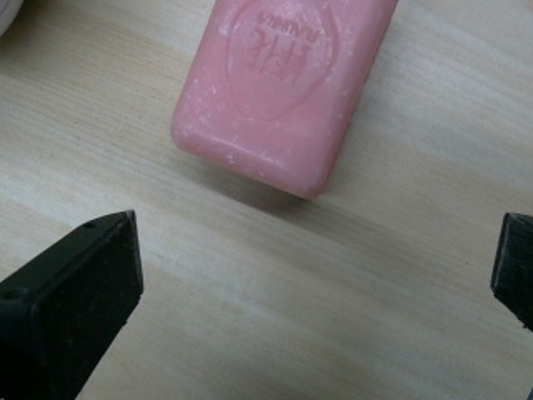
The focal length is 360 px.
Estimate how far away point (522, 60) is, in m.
0.13
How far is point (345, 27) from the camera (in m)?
0.11
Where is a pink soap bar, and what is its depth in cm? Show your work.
Position in the image: (287, 87)
Edge pixels: (202, 41), (355, 102)
Size in pixels = √((355 - 202)² + (102 - 41)²) = 165 px
Actual size ≈ 5.1 cm
Depth = focal length × actual size / size in pixels = 360 × 5.1 / 165 = 11.1 cm
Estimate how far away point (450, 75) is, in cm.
13.2
